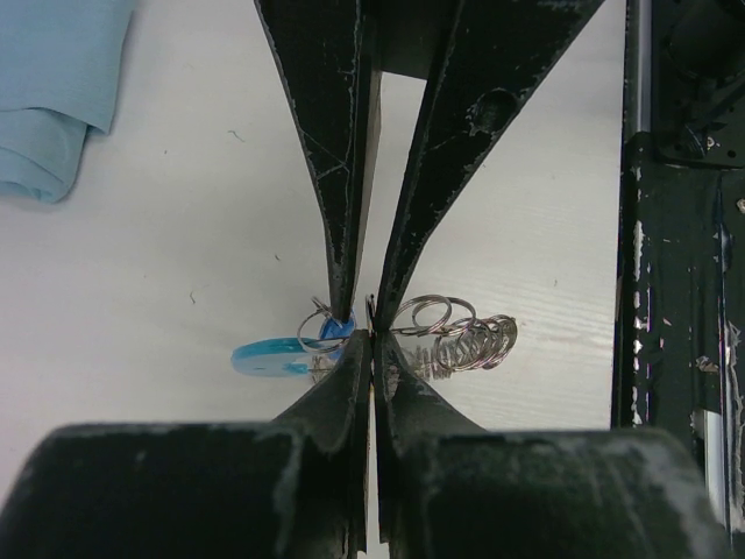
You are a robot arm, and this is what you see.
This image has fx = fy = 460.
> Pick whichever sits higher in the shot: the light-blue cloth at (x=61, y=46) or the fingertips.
the light-blue cloth at (x=61, y=46)
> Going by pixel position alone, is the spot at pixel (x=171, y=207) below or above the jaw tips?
above
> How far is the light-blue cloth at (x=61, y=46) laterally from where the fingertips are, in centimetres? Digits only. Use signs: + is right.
-23.7
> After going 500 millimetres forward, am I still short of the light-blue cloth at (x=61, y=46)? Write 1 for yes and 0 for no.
0
